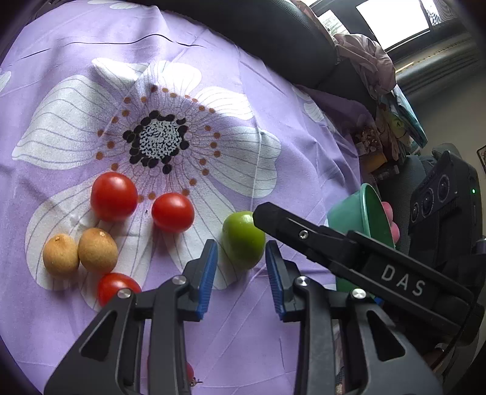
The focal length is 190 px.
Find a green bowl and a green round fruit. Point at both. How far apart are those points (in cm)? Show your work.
Green bowl: pixel (364, 213), depth ≈ 17.0 cm
Green round fruit: pixel (243, 240), depth ≈ 13.0 cm
Difference in the image plane ≈ 13.2 cm
Depth difference = 17.0 − 13.0 = 4.0 cm
Straight-line distance = √(difference in the image plane² + depth difference²) = √(13.2² + 4.0²) = 13.8 cm
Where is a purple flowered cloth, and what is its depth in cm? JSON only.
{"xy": [258, 91], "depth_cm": 27.6}
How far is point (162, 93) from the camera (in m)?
0.125
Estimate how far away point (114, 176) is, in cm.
9.1
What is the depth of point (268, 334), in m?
0.134
